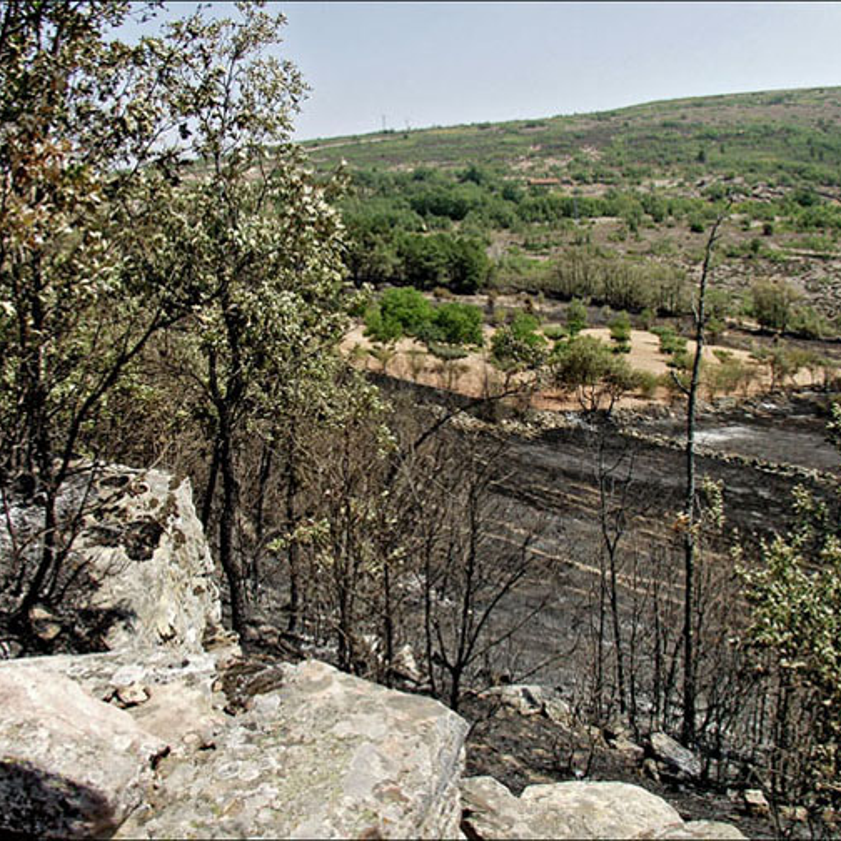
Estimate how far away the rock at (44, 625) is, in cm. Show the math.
Endpoints: (44, 607), (44, 640)
Physical size ≈ 28.0 cm
Apparent size = 640 - 607 = 33 px
Focal length ≈ 840 px
Distance from the camera = focal length · physical size / apparent size = 840 · 28.0 / 33 = 712.7 cm
